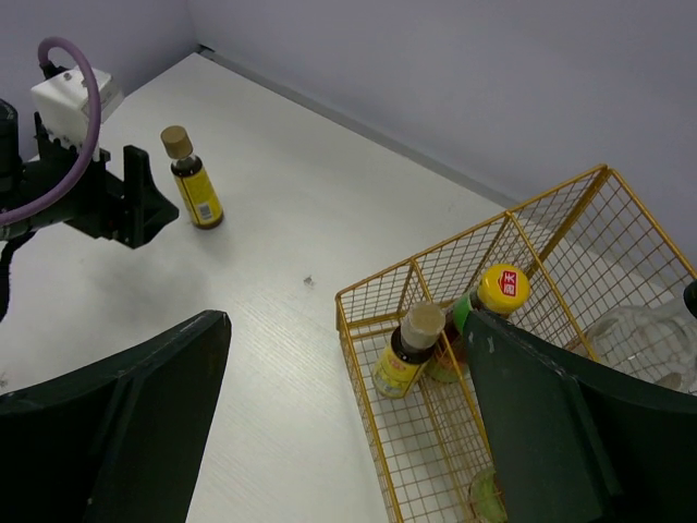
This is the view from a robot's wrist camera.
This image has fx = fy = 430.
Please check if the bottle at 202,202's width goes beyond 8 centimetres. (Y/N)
N
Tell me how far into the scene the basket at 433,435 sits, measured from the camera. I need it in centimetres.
44.1 centimetres
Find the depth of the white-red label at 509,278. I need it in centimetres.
28.7 centimetres
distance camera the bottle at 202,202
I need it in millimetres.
535 millimetres
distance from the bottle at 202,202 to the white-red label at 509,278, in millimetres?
389 millimetres
